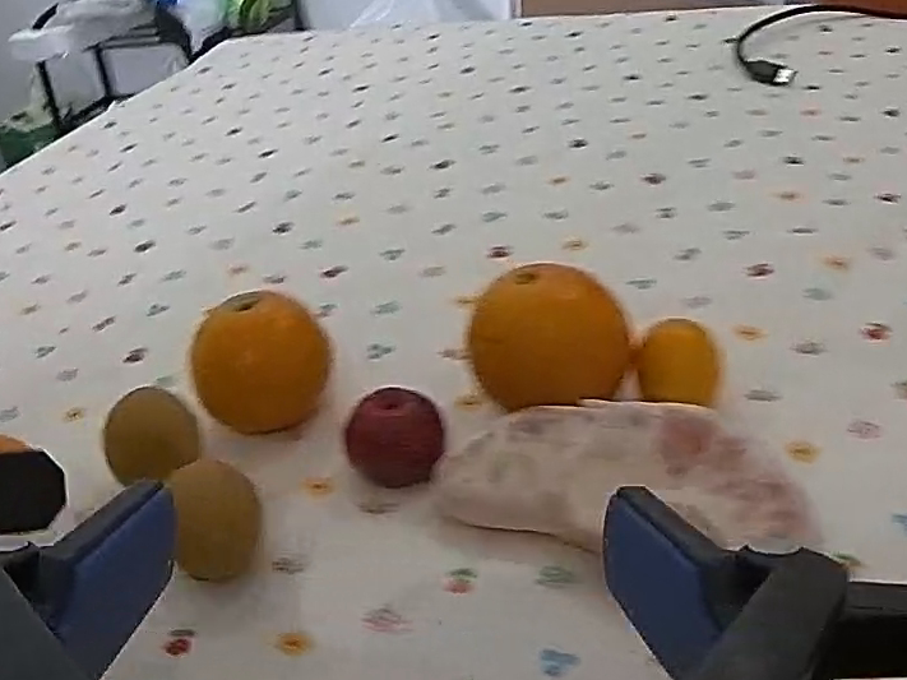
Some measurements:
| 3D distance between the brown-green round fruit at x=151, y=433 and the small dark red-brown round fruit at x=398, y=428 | 62 millimetres |
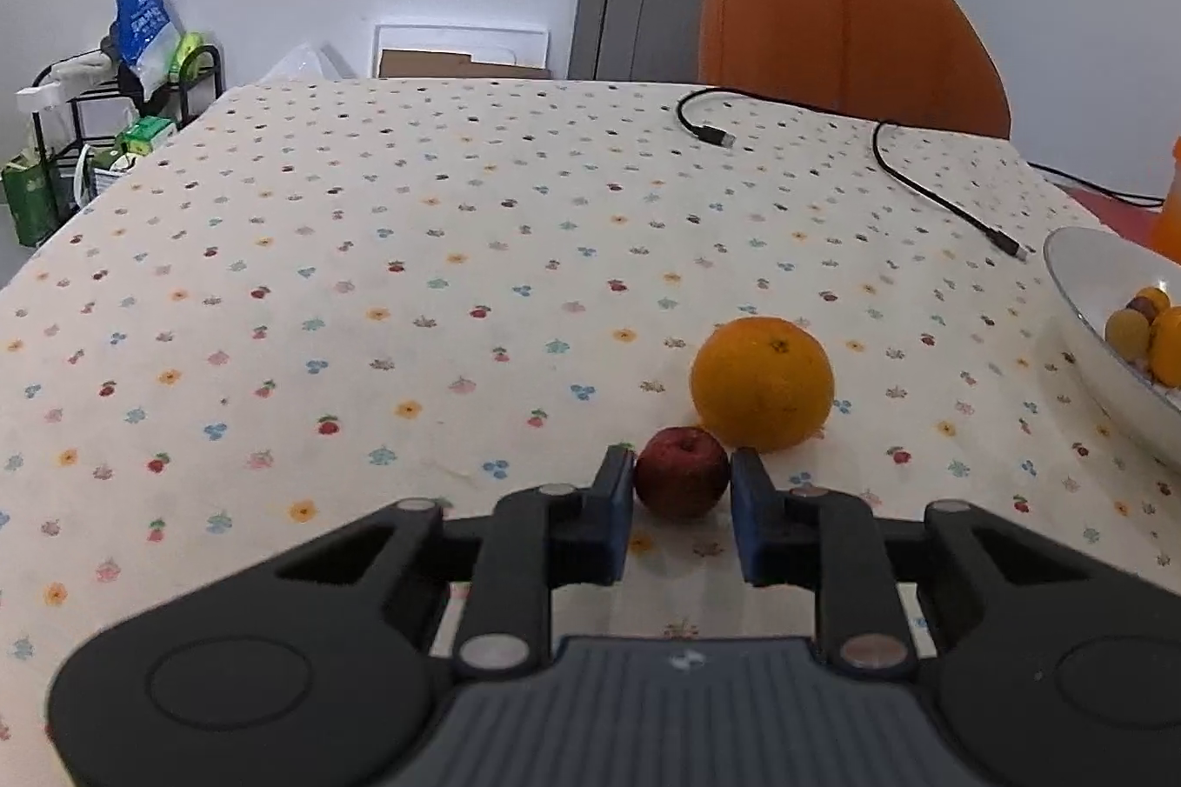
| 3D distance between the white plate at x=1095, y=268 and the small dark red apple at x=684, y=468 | 295 millimetres |
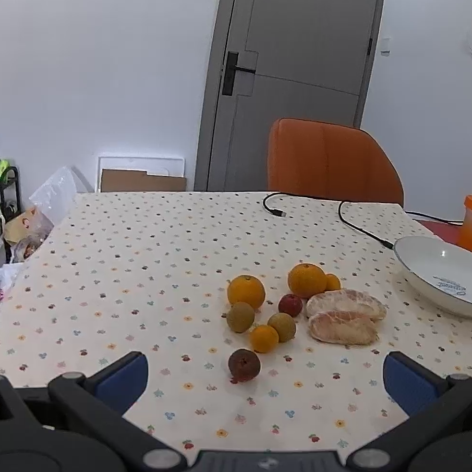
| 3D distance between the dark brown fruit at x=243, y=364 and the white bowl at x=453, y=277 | 403 millimetres |
